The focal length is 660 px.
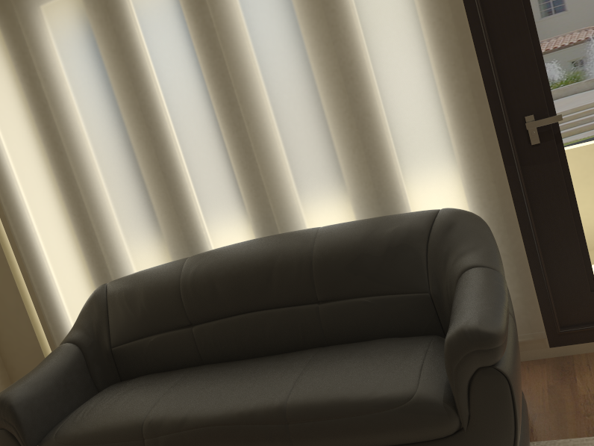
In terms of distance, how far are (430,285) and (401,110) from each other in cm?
83

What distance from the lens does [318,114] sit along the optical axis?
319 centimetres

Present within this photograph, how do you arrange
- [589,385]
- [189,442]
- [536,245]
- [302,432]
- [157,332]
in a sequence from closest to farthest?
[302,432] < [189,442] < [589,385] < [536,245] < [157,332]

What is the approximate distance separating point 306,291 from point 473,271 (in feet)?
2.49

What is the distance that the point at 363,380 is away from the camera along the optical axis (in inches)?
97.0

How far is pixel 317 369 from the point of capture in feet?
8.69

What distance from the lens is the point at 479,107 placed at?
116 inches

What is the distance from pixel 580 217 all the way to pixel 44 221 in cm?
290

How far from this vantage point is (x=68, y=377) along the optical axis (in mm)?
3249

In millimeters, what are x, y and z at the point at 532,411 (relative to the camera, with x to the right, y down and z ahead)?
(982, 785, 2775)

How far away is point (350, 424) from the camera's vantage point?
2370 mm

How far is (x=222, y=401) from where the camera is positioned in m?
2.66

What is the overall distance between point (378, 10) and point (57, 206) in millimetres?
2131

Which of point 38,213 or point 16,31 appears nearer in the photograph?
point 16,31

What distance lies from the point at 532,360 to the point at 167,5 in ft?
8.16

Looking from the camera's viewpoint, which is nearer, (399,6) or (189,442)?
(189,442)

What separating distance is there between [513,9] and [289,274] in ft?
4.95

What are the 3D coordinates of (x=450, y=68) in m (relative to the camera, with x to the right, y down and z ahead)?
(0.68, -0.69, 2.94)

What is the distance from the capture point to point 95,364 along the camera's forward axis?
3.41 m

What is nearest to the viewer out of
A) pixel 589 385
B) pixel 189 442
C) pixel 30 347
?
pixel 189 442

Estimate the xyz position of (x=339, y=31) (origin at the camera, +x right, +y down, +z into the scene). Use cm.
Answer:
(20, -89, 305)

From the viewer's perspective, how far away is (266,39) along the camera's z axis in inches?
125

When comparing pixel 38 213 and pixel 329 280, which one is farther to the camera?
pixel 38 213
